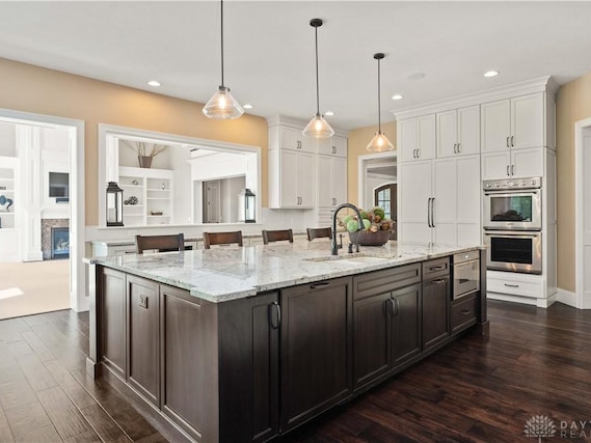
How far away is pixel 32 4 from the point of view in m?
2.87

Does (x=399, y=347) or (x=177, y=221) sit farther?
(x=177, y=221)

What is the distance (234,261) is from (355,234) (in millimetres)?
1161

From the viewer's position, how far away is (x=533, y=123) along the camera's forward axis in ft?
14.5

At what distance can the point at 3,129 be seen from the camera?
9101mm

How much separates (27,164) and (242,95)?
7.08 metres

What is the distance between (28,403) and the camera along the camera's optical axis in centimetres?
228

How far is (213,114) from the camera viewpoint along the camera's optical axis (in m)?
2.77

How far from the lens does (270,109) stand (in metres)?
5.70

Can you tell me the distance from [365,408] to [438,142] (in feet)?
14.0

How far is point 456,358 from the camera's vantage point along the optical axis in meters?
2.84

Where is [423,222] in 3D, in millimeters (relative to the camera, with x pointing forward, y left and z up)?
(5543, -1959, -16)

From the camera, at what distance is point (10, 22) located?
3.15 m

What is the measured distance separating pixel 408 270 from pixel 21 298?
519 cm

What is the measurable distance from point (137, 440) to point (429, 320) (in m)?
2.06

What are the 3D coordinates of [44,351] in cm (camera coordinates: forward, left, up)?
(313, 210, -109)

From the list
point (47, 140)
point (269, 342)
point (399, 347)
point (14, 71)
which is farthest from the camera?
point (47, 140)

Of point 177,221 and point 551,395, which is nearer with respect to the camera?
point 551,395

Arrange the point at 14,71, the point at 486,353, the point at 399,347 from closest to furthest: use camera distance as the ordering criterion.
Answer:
the point at 399,347 → the point at 486,353 → the point at 14,71

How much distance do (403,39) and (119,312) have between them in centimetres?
327

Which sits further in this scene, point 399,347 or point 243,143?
point 243,143

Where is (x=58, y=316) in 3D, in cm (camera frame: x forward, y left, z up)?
(418, 264, -107)

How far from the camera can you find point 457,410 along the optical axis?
209 cm
